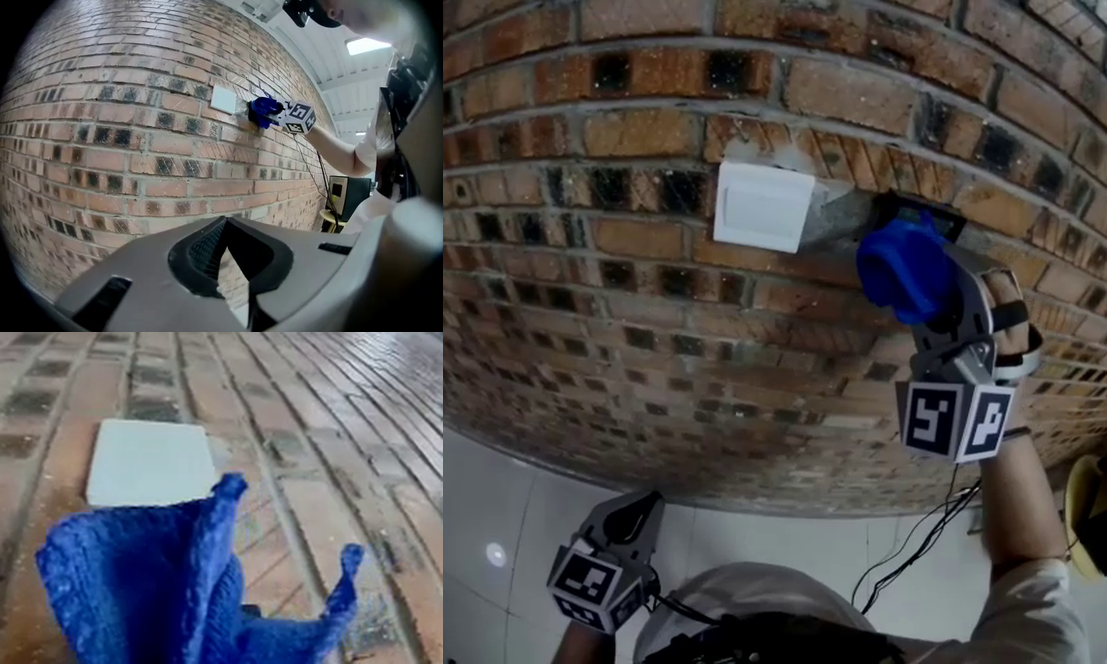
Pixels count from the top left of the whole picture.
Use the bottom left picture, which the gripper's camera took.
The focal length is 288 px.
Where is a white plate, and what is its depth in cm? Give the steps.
Pixel: (152, 465)
Endpoints: (91, 463), (214, 463)
Apparent span = 214 - 91 = 123 px
Physical span ≈ 8.9 cm
Depth = focal length * physical span / apparent span = 288 * 8.9 / 123 = 20.8 cm
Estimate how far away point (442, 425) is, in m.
0.415
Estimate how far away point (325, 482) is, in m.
0.240
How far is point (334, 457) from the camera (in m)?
0.270
